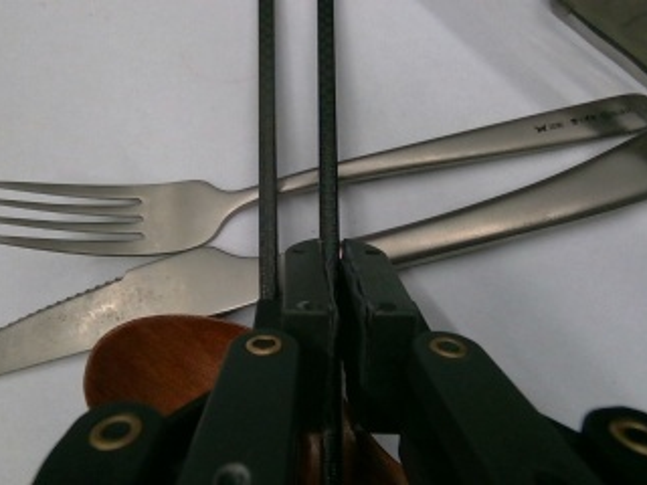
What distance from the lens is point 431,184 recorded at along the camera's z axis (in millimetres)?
131

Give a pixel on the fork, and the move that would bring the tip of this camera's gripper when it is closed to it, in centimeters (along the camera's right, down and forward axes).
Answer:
(162, 211), offset (-4.8, -1.6, 1.6)

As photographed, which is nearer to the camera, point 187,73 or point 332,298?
point 332,298

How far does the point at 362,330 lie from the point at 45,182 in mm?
118

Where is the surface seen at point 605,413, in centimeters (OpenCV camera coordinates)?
(3.6, 2.2, 5.9)

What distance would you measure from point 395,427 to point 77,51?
0.545 ft

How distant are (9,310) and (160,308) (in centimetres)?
4.6

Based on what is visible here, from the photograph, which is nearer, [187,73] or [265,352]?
[265,352]

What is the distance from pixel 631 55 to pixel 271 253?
0.416ft

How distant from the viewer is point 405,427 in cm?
7.4

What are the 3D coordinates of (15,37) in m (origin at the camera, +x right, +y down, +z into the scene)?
(-0.119, -0.079, 0.159)

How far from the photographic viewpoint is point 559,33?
15.2 cm

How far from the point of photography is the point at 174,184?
13.2 cm

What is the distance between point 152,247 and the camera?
12.4 centimetres

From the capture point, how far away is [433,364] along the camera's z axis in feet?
0.217

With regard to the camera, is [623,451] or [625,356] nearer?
[623,451]

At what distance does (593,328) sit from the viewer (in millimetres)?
115

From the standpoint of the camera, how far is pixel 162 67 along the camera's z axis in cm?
15.1
